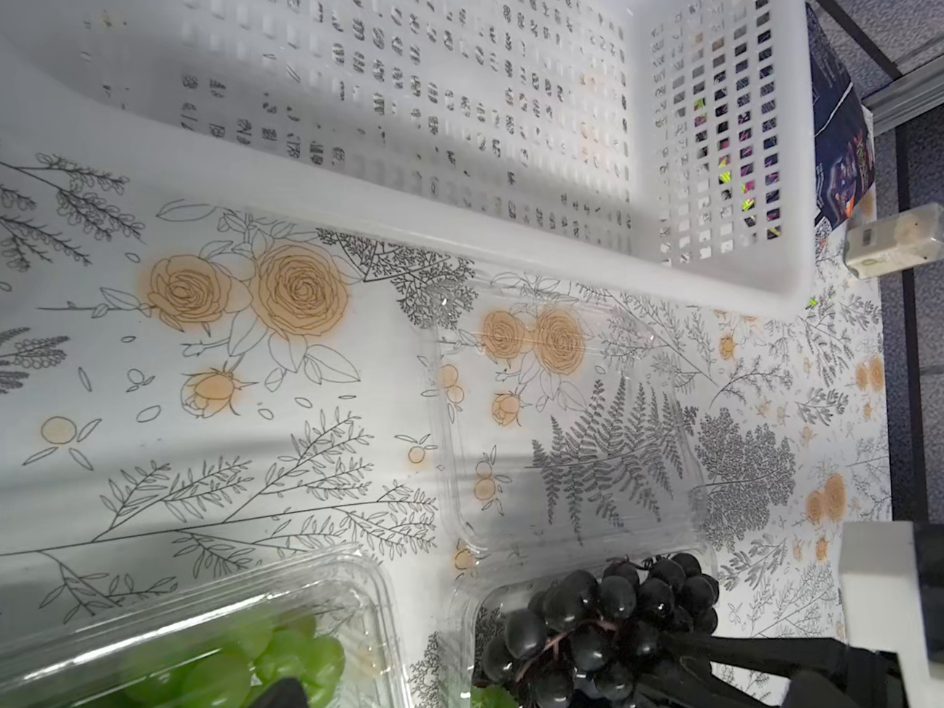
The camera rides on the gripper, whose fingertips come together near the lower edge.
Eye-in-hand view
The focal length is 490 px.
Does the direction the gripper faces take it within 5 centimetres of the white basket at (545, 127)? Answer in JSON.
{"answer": false}

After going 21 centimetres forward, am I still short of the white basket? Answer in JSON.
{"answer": true}

